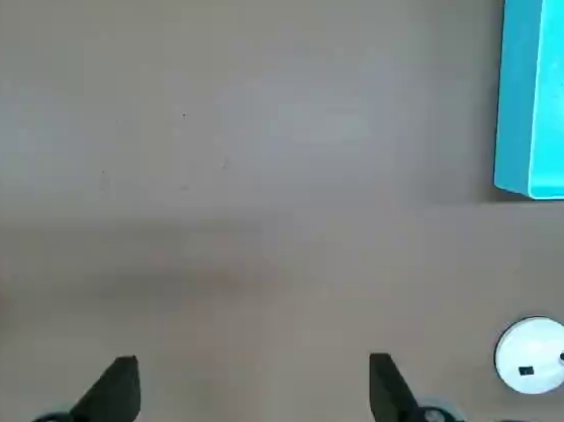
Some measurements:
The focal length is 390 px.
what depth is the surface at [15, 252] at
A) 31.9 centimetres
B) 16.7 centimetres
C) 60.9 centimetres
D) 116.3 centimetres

C) 60.9 centimetres

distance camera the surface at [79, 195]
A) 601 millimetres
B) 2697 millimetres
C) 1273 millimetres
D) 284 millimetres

A) 601 millimetres

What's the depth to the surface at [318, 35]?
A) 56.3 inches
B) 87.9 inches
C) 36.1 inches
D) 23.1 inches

D) 23.1 inches

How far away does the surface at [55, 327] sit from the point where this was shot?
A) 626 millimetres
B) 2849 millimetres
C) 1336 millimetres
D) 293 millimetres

A) 626 millimetres

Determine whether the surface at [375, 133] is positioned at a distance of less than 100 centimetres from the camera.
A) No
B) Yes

B) Yes

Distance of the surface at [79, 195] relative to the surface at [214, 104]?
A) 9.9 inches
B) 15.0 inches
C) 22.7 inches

A) 9.9 inches

